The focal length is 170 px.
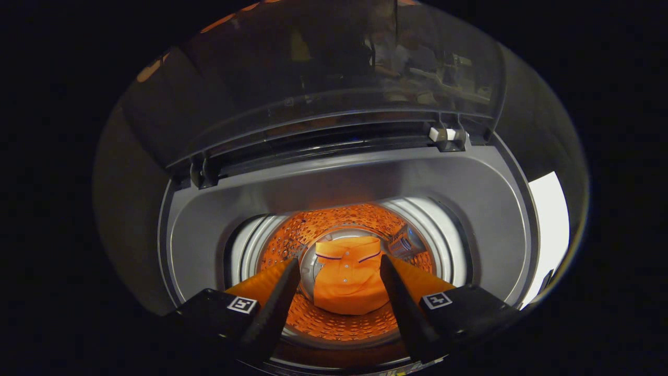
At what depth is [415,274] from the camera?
0.339ft

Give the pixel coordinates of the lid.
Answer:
(334, 68)

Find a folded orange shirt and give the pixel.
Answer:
(348, 279)

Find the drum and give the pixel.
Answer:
(344, 324)

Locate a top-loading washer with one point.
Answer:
[334,183]
